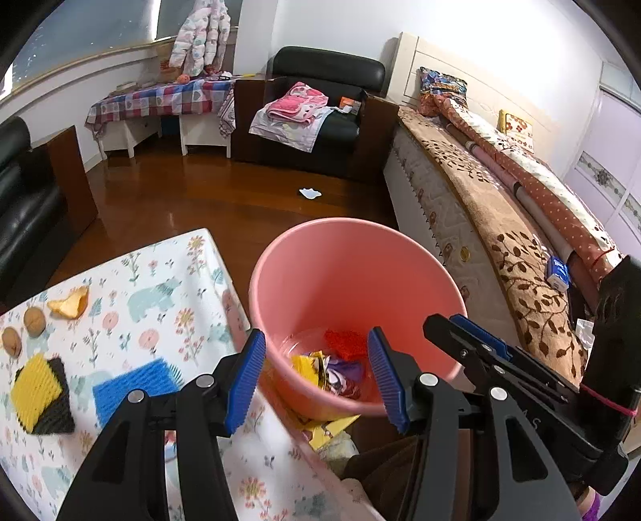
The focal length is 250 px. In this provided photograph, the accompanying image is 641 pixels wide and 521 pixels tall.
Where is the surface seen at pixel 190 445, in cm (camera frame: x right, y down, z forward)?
(-3.3, 4.5, 4.6)

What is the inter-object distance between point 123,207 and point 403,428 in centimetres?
147.6

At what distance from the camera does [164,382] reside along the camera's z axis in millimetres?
162

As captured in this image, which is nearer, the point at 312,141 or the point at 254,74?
the point at 312,141

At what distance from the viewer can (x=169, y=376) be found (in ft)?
0.55

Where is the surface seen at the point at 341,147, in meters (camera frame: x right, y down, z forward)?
(0.125, -0.686, 1.242)

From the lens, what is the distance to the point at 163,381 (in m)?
0.16

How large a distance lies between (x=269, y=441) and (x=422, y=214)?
828 mm

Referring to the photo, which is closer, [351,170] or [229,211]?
[229,211]

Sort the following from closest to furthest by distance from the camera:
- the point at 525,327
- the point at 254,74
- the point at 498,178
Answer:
the point at 525,327
the point at 498,178
the point at 254,74

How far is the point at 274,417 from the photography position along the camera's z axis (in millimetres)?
168

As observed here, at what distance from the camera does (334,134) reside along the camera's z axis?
46.27 inches

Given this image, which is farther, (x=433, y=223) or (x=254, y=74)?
(x=254, y=74)

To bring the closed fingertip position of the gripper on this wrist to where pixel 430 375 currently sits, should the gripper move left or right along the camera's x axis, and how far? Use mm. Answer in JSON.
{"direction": "right", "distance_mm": 40}

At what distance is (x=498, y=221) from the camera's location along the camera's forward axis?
0.45 m

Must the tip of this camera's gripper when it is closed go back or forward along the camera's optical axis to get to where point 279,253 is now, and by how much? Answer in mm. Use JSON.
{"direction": "forward", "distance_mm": 121}

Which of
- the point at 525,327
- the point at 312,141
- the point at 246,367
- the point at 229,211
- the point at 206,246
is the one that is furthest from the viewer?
the point at 312,141

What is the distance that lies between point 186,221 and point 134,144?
1.16 meters

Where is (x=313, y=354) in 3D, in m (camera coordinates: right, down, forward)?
(-0.007, 0.117, 0.336)

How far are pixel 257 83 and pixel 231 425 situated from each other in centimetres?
143.9

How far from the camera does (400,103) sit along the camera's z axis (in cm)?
143.5

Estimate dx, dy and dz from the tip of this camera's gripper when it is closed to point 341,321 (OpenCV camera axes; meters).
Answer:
(0.037, 0.047, 0.270)

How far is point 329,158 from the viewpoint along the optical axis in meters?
1.30

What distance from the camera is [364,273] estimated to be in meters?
0.33

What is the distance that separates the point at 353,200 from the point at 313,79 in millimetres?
958

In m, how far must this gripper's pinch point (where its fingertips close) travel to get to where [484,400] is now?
0.09

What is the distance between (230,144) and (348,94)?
0.84m
